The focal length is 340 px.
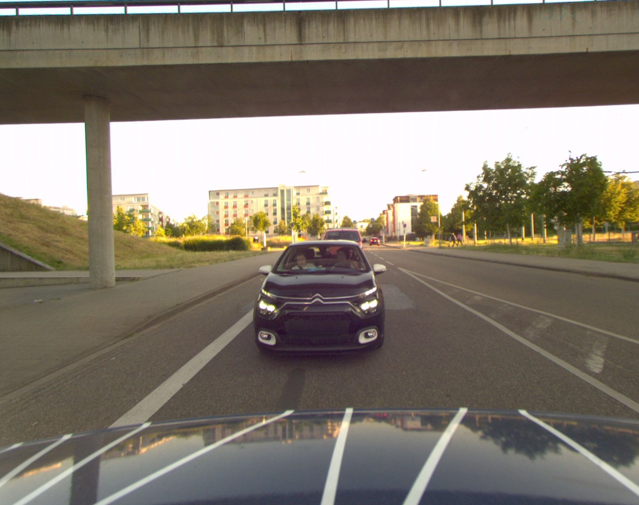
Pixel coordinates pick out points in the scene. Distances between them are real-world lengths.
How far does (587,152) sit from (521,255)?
693 centimetres

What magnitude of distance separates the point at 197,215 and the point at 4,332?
233 feet

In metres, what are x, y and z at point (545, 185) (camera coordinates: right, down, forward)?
(13.45, -3.93, 18.55)

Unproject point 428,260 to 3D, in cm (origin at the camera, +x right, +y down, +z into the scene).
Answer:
(702, 50, 2080)

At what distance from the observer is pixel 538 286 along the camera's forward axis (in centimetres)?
969

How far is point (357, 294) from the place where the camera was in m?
4.24

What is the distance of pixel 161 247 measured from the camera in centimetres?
3086

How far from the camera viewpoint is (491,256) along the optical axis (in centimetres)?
2090

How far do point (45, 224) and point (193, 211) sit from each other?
52.2 m

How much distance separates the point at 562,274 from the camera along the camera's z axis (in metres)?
12.5

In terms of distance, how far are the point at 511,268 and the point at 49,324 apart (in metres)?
16.1

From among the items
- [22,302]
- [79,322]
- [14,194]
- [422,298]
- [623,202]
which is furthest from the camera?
[623,202]

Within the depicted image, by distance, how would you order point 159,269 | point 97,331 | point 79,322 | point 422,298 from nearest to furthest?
point 97,331 → point 79,322 → point 422,298 → point 159,269

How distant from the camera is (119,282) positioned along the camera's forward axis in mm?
12040

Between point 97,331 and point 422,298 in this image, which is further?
point 422,298

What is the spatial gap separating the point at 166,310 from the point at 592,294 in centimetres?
1060

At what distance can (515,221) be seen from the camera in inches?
1053

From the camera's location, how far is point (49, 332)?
6284mm

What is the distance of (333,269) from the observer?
6.94 m

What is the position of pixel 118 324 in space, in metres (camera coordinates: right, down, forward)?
(-3.63, 1.31, 6.63)

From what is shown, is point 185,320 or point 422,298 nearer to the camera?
point 185,320

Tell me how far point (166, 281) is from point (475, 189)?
81.7 feet

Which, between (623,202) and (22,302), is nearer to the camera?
(22,302)
